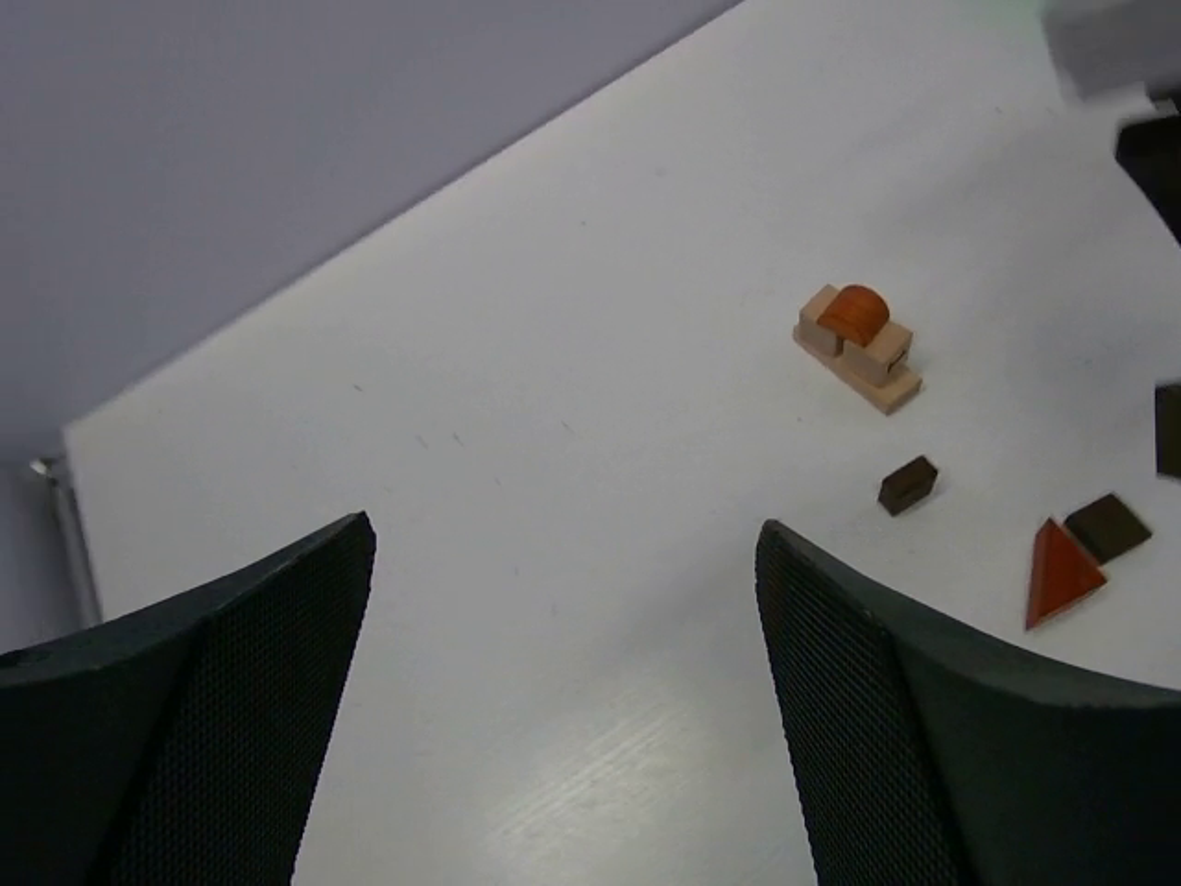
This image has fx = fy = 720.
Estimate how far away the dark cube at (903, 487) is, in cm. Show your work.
Actual size ≈ 3.9 cm
Edges: (879, 503), (935, 468)
Size in pixels = √((935 - 879)² + (503 - 468)²) = 66 px
Distance from the camera = focal length · actual size / size in pixels = 720 · 3.9 / 66 = 42.5 cm
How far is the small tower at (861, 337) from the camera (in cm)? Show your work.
Actual size ≈ 8.9 cm
Edges: (813, 298), (920, 385)
Size in pixels = √((920 - 813)² + (385 - 298)²) = 138 px
Distance from the camera = focal length · actual size / size in pixels = 720 · 8.9 / 138 = 46.4 cm
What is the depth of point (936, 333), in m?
0.495
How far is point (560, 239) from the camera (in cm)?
63.1
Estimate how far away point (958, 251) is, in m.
0.524
